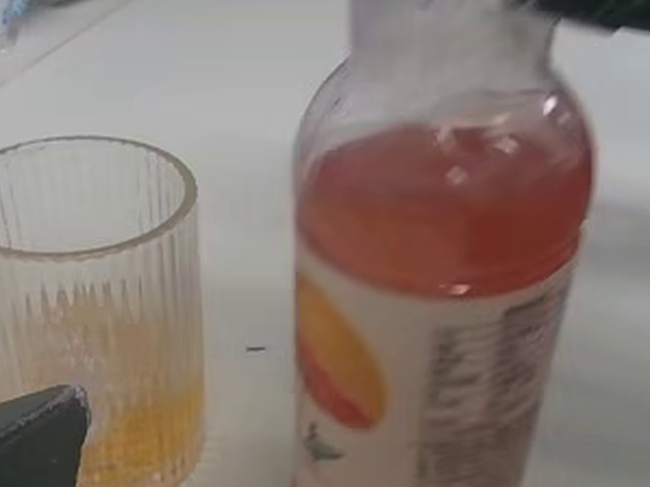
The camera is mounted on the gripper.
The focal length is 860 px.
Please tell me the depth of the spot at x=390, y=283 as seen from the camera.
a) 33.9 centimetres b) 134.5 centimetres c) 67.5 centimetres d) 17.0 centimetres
d
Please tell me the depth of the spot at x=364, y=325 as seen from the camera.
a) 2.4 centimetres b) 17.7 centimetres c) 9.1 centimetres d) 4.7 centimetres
b
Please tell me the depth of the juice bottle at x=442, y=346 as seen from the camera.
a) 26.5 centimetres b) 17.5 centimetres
b
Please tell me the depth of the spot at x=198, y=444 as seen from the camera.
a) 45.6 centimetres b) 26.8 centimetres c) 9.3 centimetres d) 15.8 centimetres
b
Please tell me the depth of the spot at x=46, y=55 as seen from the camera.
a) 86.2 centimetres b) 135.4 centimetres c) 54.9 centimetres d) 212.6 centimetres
c
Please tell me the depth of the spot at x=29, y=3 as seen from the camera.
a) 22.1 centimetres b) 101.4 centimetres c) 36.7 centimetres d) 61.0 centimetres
d
